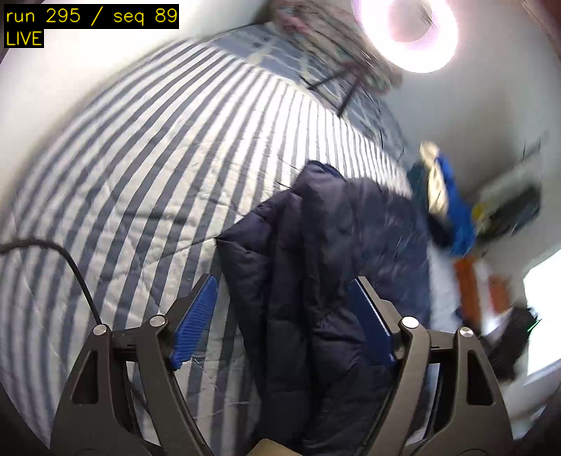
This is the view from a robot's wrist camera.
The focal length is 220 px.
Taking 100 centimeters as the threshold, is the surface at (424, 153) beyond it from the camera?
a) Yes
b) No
b)
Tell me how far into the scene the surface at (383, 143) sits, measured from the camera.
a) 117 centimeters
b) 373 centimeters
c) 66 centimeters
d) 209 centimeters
c)
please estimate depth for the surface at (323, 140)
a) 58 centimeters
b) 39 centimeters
b)
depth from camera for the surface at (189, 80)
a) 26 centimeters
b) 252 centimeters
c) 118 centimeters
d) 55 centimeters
a)
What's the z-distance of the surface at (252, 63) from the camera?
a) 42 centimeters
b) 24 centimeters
a)
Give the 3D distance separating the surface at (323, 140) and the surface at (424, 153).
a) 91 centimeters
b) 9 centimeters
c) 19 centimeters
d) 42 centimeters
d)
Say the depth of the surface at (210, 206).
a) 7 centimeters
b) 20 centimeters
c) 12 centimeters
b)
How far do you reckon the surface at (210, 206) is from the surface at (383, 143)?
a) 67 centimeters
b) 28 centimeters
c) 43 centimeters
a)
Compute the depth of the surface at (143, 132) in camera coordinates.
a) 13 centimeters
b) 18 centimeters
b)
